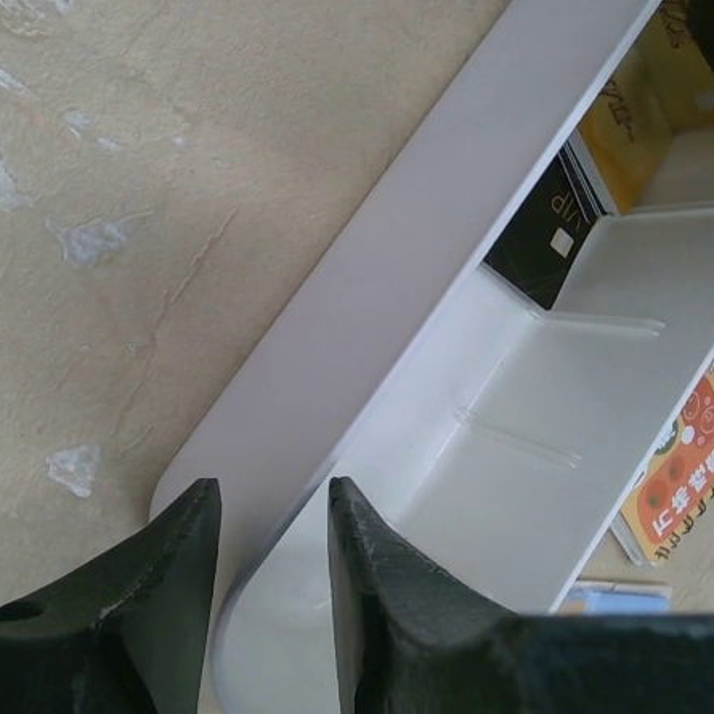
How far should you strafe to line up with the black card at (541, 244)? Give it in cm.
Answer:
About 10.2 cm right.
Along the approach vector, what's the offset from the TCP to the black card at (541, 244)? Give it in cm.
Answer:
Around 12.7 cm forward.
